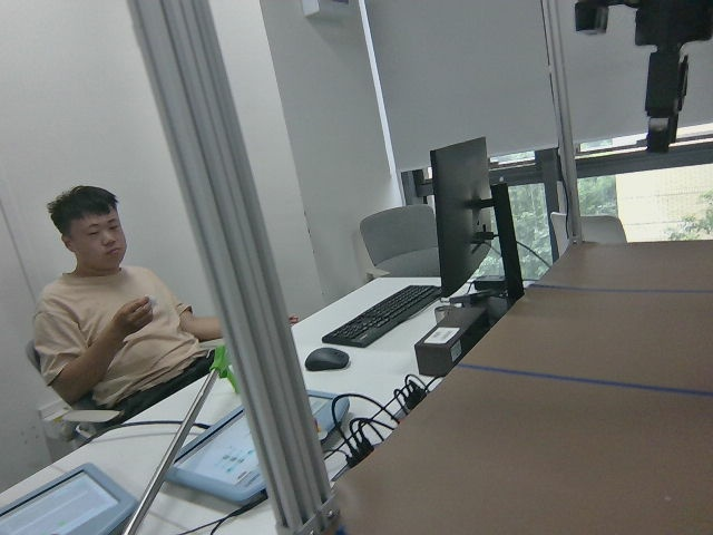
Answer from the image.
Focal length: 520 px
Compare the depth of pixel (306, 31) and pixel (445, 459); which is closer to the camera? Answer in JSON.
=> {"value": "pixel (445, 459)"}
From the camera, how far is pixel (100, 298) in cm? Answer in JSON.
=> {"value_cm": 168.1}
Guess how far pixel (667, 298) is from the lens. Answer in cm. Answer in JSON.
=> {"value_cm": 89.1}
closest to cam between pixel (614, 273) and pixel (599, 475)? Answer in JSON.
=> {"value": "pixel (599, 475)"}
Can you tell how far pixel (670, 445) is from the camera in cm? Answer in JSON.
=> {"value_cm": 54.6}
